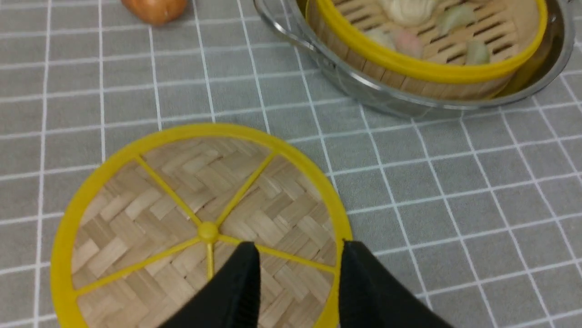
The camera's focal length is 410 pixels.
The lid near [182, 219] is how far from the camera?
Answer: Somewhere near 291 millimeters.
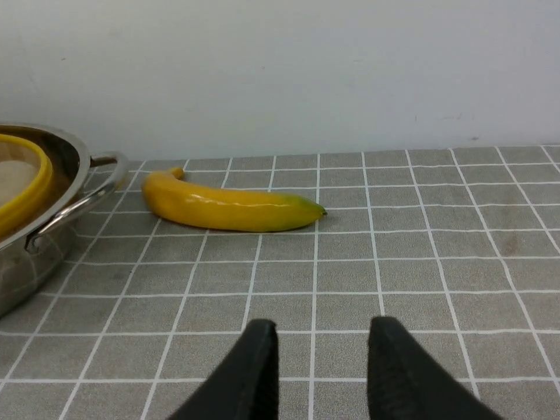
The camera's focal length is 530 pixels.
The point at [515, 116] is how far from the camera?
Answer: Somewhere near 554 millimeters.
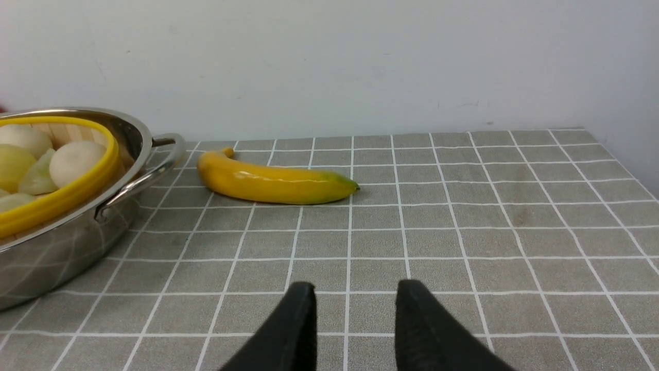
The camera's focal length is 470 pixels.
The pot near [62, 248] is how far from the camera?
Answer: Somewhere near 353 millimeters.
